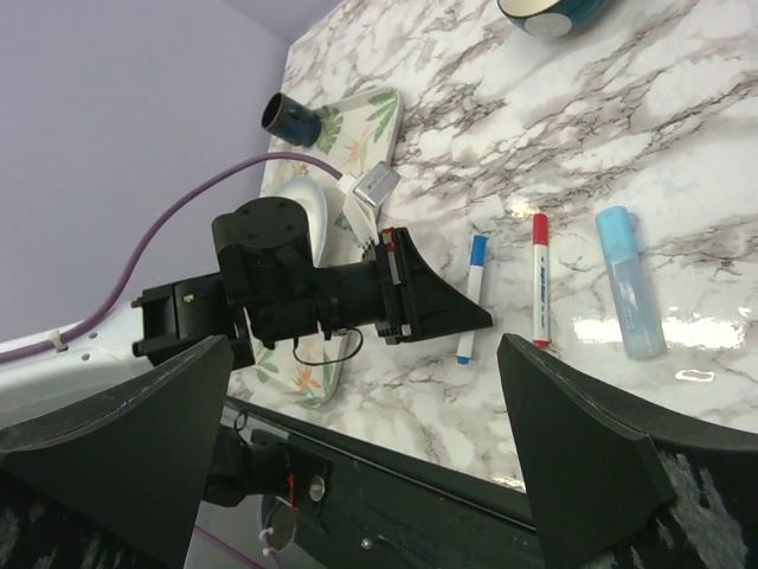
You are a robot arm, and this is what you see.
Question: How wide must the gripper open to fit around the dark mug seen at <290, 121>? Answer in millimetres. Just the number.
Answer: 59

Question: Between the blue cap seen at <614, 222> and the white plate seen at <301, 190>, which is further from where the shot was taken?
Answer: white plate

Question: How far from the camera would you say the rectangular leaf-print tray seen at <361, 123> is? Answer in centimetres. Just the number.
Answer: 67.7

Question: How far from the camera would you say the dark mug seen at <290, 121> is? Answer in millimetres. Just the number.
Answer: 722

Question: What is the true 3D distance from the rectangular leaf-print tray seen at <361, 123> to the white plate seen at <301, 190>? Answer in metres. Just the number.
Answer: 0.131

